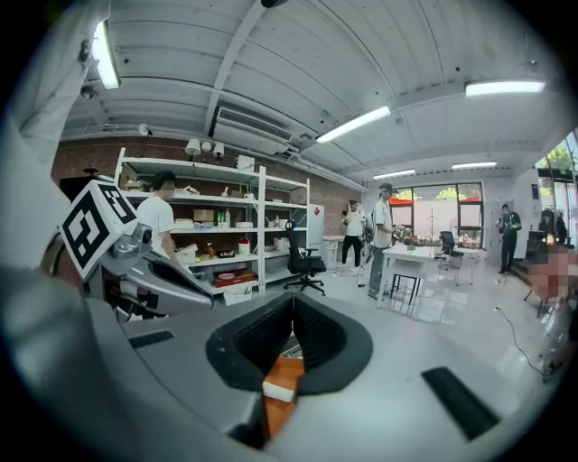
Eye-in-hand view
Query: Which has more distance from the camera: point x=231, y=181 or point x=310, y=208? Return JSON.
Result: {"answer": "point x=310, y=208"}
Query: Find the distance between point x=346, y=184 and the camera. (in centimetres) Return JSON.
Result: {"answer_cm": 433}
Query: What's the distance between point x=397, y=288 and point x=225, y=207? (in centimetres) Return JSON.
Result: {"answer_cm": 325}
